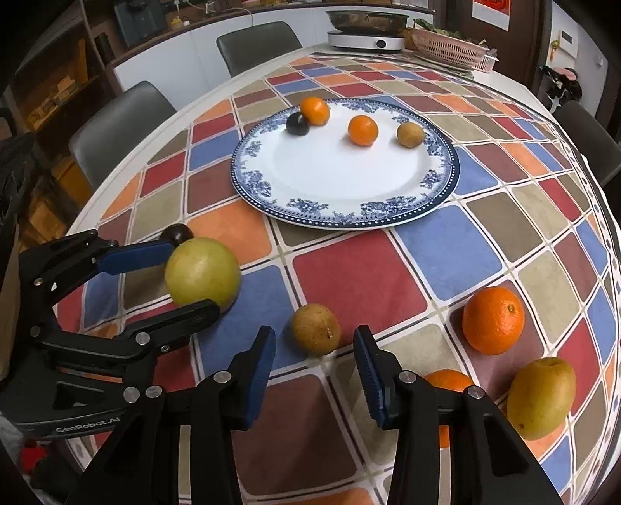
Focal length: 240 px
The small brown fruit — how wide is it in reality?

0.9 inches.

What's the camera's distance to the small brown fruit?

4.5 inches.

